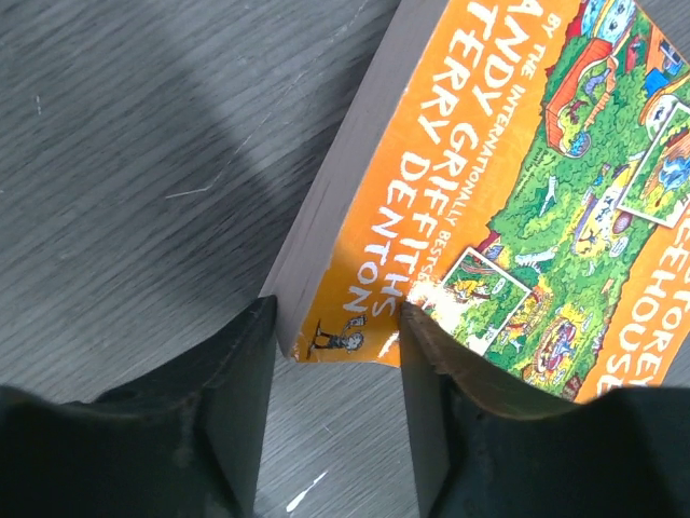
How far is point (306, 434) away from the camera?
189 mm

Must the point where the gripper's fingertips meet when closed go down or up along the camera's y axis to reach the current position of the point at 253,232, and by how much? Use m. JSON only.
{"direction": "up", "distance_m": 0.025}

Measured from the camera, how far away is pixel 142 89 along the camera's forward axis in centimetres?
11.3

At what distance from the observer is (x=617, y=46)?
133 millimetres

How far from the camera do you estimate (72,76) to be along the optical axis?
0.350 feet

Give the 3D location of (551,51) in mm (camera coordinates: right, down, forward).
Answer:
(56, -56, 125)

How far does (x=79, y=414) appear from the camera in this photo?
4.2 centimetres

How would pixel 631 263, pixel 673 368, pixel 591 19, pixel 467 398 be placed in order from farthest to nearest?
pixel 673 368 > pixel 631 263 > pixel 591 19 > pixel 467 398

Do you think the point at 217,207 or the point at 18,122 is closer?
the point at 18,122

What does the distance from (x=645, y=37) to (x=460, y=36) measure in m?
0.064

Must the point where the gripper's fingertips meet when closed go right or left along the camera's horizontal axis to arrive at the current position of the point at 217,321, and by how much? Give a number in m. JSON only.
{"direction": "left", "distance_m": 0.038}

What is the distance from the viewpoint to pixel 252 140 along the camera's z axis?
12.9 centimetres

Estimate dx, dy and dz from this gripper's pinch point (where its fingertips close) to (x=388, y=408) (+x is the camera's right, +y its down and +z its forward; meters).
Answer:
(0.022, 0.047, 0.052)

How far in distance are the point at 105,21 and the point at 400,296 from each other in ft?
0.335

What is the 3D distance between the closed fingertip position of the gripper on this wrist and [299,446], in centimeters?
7.3

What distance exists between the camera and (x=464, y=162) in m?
0.129

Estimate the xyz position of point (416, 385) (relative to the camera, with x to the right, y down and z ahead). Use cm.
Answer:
(1.8, 3.1, 11.4)

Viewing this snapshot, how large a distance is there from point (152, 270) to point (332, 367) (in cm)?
7.7

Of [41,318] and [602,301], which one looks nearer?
[41,318]

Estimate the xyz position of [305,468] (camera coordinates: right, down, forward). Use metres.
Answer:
(-0.017, 0.089, 0.198)

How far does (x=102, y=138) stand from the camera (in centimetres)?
11.5

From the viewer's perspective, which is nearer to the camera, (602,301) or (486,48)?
(486,48)

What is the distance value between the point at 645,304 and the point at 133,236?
192 mm

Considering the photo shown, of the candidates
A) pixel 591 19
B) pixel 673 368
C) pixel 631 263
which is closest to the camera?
pixel 591 19

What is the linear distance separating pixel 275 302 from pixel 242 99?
0.195 feet

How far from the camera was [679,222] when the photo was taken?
17.6cm

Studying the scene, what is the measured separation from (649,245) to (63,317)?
201mm
